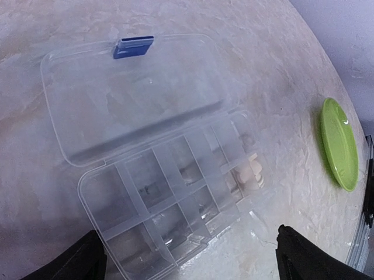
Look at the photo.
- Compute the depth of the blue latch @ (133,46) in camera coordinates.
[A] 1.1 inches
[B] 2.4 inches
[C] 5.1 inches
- C
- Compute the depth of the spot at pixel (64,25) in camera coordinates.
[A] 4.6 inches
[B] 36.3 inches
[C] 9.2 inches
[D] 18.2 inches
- A
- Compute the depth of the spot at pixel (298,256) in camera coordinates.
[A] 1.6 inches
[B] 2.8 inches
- B
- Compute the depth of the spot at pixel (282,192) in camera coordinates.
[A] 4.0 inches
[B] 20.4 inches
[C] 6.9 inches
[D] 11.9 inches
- C
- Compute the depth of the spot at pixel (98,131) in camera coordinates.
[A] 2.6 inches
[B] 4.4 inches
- B
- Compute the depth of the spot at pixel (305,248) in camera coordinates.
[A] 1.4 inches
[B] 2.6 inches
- B
